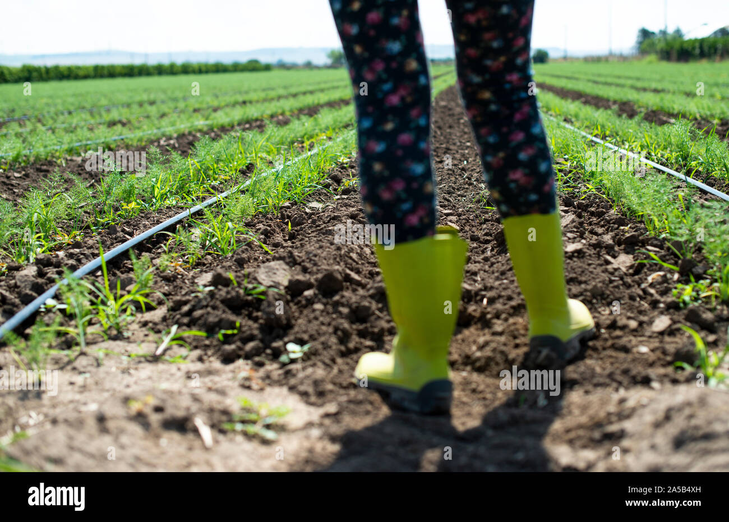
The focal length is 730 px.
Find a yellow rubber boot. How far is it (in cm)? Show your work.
Pixel: (418, 323)
Edge pixels: (405, 409), (439, 227)
Span in the image = √((439 - 405)² + (409 - 227)²) = 185 px
Actual span ≈ 31.4 cm
Distance from the camera = focal length × actual span / span in the image = 730 × 31.4 / 185 = 123.9 cm
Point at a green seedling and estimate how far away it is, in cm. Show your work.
Pixel: (257, 419)
Edge pixels: (223, 424), (290, 411)
Span in the image = √((290 - 223)² + (424 - 411)²) = 68 px
Actual span ≈ 11.4 cm
Distance from the camera = focal length × actual span / span in the image = 730 × 11.4 / 68 = 122.4 cm
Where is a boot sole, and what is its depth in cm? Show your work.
Pixel: (418, 398)
Edge pixels: (367, 386), (451, 400)
Span in the image = √((451 - 367)² + (400 - 386)²) = 85 px
Actual span ≈ 14.5 cm
Distance from the camera = focal length × actual span / span in the image = 730 × 14.5 / 85 = 124.5 cm
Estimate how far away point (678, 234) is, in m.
1.80
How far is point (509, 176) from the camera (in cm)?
128.6
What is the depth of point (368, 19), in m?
1.09
